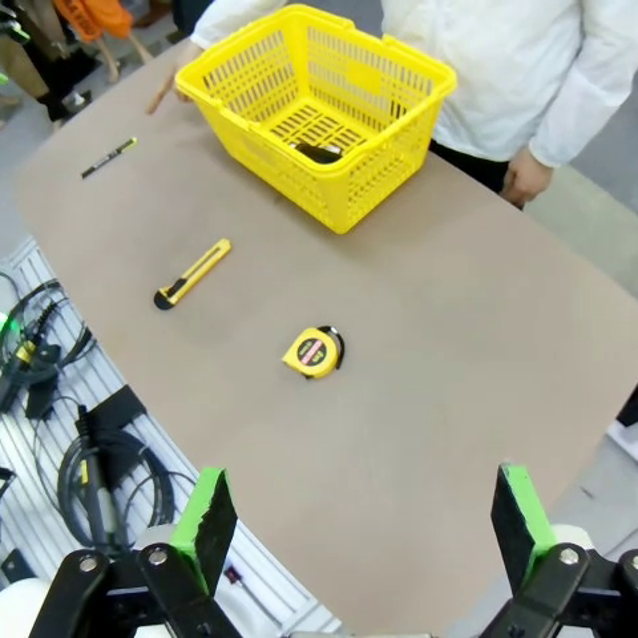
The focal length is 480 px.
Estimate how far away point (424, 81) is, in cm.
61.2
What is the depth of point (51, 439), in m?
0.75
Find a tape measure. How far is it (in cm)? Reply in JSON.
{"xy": [315, 352], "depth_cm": 61.2}
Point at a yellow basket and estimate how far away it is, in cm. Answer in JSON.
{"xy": [301, 79], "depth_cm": 78.0}
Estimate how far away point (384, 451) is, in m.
0.58
